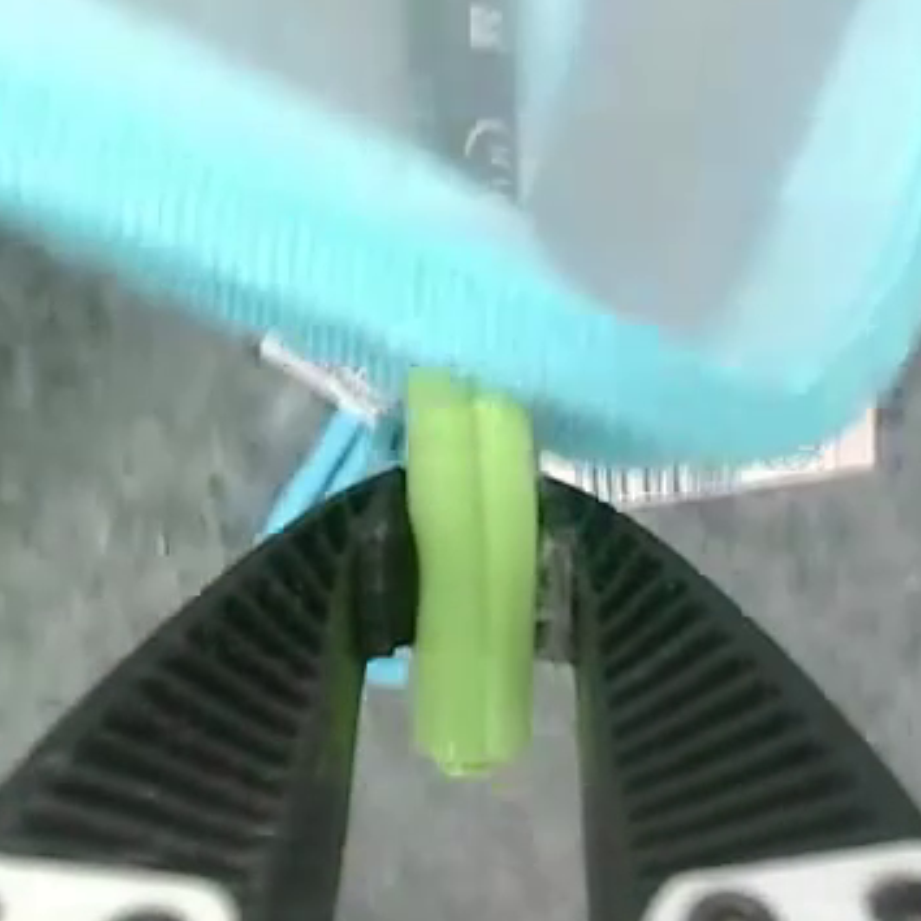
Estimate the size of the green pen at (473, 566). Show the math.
Real size ≈ 4.2 cm
Edges: (473, 383), (473, 774)
Size in pixels = 774 - 383 = 391 px
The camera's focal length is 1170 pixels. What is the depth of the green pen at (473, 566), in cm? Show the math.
Distance from the camera = focal length · real size / size in pixels = 1170 · 4.2 / 391 = 12.6 cm
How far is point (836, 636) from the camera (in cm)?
23.6
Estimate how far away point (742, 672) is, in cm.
10.1
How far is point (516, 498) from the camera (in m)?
0.122
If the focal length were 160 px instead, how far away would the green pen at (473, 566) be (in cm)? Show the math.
Distance from the camera = focal length · real size / size in pixels = 160 · 4.2 / 391 = 1.7 cm
